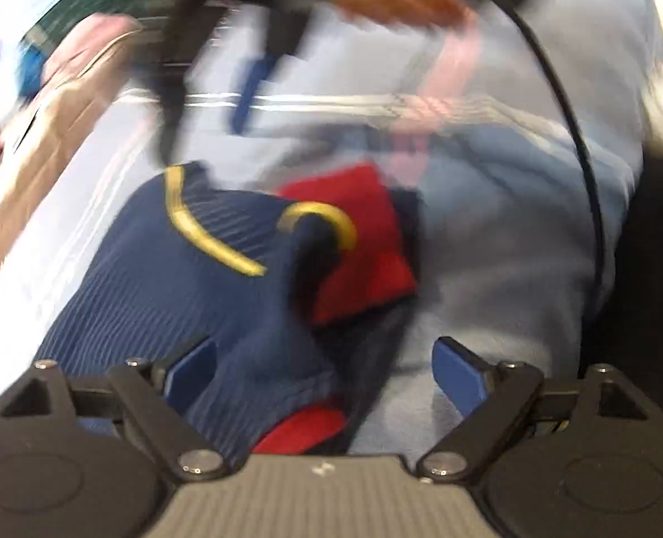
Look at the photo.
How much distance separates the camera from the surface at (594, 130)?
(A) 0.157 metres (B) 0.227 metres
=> B
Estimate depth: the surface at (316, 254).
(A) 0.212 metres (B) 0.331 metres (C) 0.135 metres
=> A
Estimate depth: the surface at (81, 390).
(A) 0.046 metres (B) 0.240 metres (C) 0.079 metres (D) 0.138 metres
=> C
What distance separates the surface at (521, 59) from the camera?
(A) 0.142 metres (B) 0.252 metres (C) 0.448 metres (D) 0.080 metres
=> B
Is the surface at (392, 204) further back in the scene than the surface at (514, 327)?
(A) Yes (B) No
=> A
